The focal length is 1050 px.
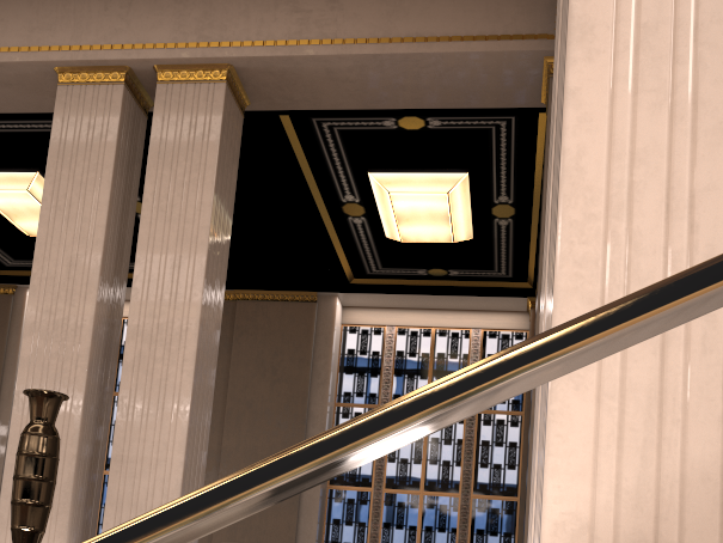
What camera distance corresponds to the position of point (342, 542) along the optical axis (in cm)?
1602

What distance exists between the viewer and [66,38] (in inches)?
420

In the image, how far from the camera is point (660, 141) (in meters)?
2.69

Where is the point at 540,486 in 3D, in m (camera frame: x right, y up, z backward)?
(0.45, -0.54, -2.64)

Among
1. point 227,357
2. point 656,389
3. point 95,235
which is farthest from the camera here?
point 227,357

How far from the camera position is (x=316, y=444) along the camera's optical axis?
186cm

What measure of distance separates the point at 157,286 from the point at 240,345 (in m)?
6.89

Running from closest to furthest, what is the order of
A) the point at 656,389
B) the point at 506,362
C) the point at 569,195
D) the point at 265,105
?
1. the point at 506,362
2. the point at 656,389
3. the point at 569,195
4. the point at 265,105

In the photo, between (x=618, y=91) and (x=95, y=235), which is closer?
(x=618, y=91)

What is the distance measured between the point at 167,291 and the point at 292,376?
677cm

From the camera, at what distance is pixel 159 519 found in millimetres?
1851

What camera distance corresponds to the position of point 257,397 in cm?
1632

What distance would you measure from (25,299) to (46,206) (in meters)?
7.77

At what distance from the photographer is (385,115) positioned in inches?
454

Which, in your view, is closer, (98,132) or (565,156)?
(565,156)

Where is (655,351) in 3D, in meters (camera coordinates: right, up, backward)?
(0.69, -0.19, -2.51)

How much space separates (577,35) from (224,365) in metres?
14.2

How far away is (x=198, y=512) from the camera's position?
1847 mm

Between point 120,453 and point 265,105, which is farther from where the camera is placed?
point 265,105

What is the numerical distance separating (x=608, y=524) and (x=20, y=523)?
6.41 meters

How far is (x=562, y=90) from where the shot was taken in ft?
9.55

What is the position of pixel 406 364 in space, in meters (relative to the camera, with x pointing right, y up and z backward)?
(0.73, -1.48, -16.87)

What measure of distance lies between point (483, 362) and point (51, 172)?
917 centimetres
